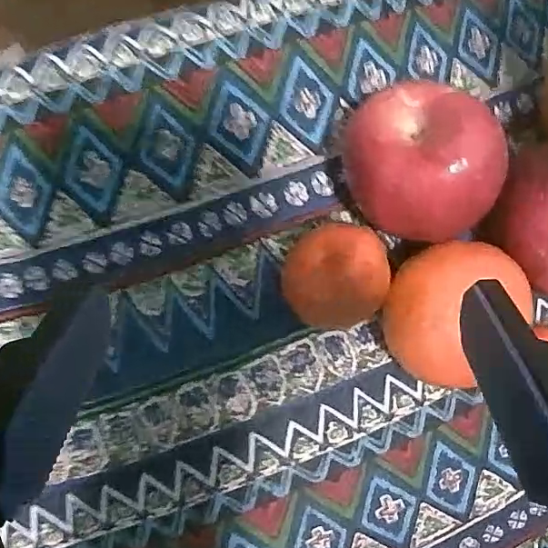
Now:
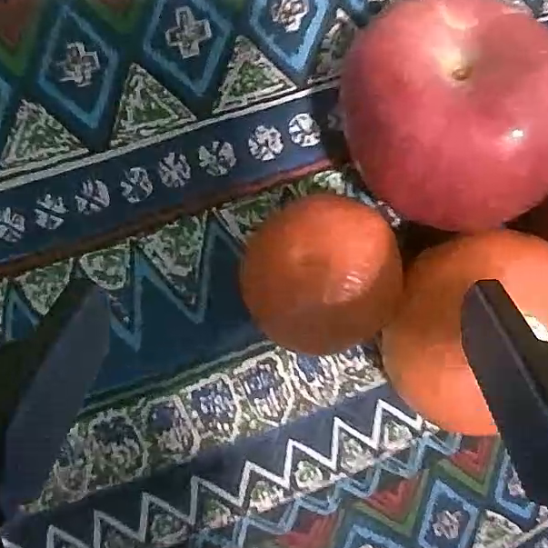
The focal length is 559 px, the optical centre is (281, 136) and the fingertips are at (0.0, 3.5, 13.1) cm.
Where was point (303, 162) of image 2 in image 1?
[324, 205]
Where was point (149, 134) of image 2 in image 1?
[217, 190]
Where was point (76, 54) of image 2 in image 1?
[166, 138]
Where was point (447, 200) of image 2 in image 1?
[416, 222]
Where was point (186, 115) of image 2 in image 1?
[242, 177]
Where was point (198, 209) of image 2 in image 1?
[252, 240]
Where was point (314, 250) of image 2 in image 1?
[329, 264]
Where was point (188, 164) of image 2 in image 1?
[244, 209]
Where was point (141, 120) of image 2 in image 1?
[211, 181]
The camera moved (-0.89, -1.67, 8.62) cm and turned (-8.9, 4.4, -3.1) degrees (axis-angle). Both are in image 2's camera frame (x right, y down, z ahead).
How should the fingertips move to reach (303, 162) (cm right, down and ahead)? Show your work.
Same point in image 1: (324, 205)
Lens distortion: small
Corrected for the turn = (324, 205) rotated by (8.9, -4.4, 3.1) degrees = (279, 119)
Disparity in y = 119 - 162 = -43 px
Pixels from centre = 119 - 136 = -17 px
Depth = (focal length × move down - pixels from centre × move ahead) / disparity = (559 × (-1.67) - (-17) × 8.62) / (-43) = (-933.53 - (-146.54)) / (-43) = -786.99 / (-43) = 18.3 cm
Right of the camera = (x - centre x) × depth / focal length = (303 - 281) × 18.3 / 559 = 0.7 cm
Down from the camera = (y - centre y) × depth / focal length = (162 - 136) × 18.3 / 559 = 0.9 cm
Offset = (right, down, depth) - fingertips = (0.7, 0.9, 18.3) - (0.0, 3.5, 13.1) = (0.7, -2.6, 5.2) cm
Would the fingertips close on that exact spot? no
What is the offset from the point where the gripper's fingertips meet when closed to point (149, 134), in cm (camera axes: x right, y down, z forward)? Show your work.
Same point in image 1: (217, 190)
Lens distortion: small
Corrected for the turn = (217, 190) rotated by (8.9, -4.4, 3.1) degrees = (173, 98)
Disparity in y = 98 - 134 = -36 px
Pixels from centre = 98 - 136 = -38 px
Depth = (focal length × move down - pixels from centre × move ahead) / disparity = (559 × (-1.67) - (-38) × 8.62) / (-36) = (-933.53 - (-327.56)) / (-36) = -605.97 / (-36) = 16.8 cm
Right of the camera = (x - centre x) × depth / focal length = (149 - 281) × 16.8 / 559 = -4.0 cm
Down from the camera = (y - centre y) × depth / focal length = (134 - 136) × 16.8 / 559 = -0.1 cm
Offset = (right, down, depth) - fingertips = (-4.0, -0.1, 16.8) - (0.0, 3.5, 13.1) = (-4.0, -3.6, 3.7) cm
Would the fingertips close on that exact spot? no
